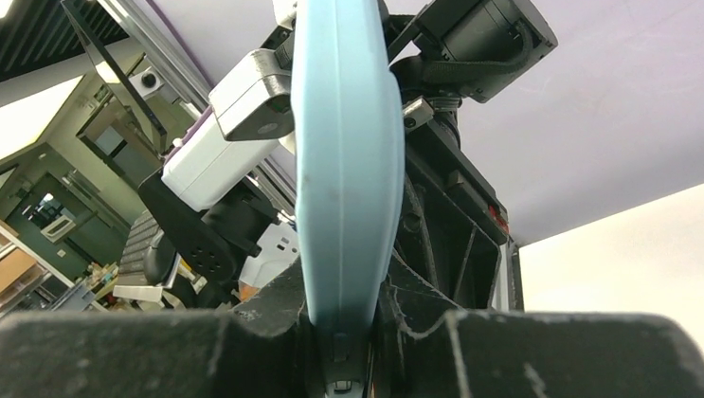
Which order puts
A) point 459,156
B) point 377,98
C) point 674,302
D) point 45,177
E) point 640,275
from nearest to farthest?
point 377,98 < point 459,156 < point 674,302 < point 640,275 < point 45,177

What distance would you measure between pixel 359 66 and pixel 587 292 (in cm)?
55.9

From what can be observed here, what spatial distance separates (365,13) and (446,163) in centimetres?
15.1

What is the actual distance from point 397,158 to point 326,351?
46mm

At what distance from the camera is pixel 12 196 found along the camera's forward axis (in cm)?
494.2

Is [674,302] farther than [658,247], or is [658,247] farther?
[658,247]

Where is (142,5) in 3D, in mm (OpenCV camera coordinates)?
(-339, -314, 654)

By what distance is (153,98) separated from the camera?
71.0cm

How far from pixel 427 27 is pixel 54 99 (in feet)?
18.051

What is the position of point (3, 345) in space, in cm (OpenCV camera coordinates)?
(-2.8, 1.2, 3.3)

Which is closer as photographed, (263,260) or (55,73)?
(263,260)

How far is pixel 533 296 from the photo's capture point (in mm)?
566

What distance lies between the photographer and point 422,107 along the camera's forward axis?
0.186 m

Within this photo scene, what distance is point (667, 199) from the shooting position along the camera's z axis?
0.540 meters

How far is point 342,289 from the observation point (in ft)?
0.240

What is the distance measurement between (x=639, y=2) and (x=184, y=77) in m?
0.661

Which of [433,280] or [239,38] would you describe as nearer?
[433,280]

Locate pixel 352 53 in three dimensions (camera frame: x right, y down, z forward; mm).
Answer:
(0, -23, 63)

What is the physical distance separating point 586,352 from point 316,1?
0.060 m

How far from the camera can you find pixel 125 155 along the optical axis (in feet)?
18.489

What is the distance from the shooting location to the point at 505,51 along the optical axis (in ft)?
0.730

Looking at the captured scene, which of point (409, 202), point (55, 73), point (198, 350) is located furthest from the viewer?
point (55, 73)

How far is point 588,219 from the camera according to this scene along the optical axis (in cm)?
65.9
